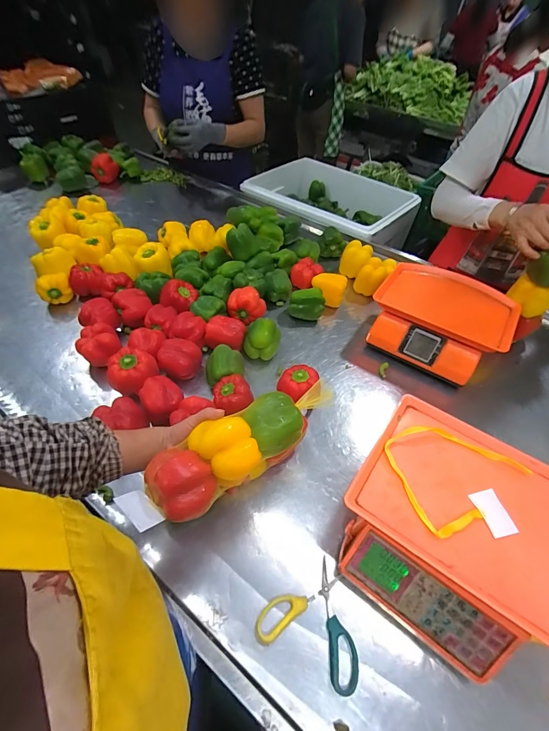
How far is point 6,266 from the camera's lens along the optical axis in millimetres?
1020

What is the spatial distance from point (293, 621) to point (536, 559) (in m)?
0.33

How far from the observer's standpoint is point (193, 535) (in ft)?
1.71

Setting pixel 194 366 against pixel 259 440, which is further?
pixel 194 366

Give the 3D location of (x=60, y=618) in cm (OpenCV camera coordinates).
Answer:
(-12.3, 14.6, 18.5)

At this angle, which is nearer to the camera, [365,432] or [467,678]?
[467,678]

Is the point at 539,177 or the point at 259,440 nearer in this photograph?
the point at 259,440

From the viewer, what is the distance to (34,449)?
1.181 ft

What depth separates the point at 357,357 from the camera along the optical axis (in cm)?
80.1

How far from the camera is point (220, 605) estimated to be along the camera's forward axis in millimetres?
459

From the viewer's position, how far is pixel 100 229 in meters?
0.99

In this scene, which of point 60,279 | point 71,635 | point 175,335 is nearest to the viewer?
point 71,635

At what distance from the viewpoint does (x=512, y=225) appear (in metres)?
0.71

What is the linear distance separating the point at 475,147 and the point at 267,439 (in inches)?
34.45

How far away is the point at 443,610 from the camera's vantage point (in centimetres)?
42.2

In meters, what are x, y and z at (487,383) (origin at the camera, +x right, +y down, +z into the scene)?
(0.489, 0.042, 0.770)

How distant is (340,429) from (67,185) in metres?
1.53

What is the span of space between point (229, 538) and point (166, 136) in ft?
4.55

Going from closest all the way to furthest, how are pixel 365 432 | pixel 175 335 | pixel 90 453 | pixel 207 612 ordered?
pixel 90 453 → pixel 207 612 → pixel 365 432 → pixel 175 335

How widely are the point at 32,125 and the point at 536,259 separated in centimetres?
209.5

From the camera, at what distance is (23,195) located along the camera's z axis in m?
1.33

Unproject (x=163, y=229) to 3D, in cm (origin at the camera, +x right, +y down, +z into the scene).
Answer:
(-34.8, -42.5, 103.9)

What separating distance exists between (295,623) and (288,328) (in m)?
0.61
